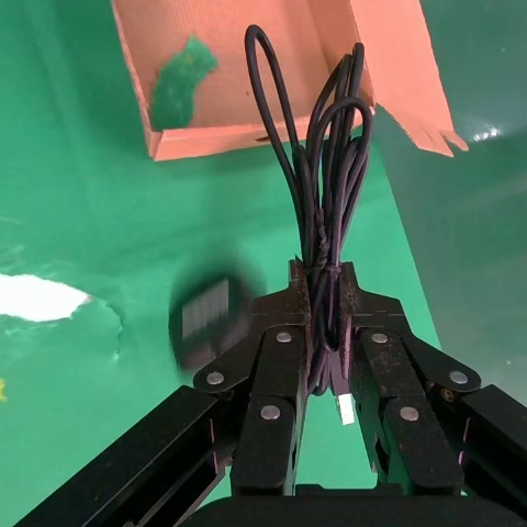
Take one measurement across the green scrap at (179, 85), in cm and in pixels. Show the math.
Actual size ~ 3.2 cm
Endpoints: (157, 75), (196, 93)
Size in the image = sqrt((196 - 157)**2 + (93 - 75)**2) = 43 px
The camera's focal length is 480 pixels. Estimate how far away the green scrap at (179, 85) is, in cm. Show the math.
Depth = focal length * actual size / size in the image = 480 * 3.2 / 43 = 35.7 cm
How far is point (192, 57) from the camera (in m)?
0.379
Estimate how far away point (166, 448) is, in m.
0.081
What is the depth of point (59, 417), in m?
0.320
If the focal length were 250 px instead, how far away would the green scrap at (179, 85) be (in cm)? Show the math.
Depth = focal length * actual size / size in the image = 250 * 3.2 / 43 = 18.6 cm
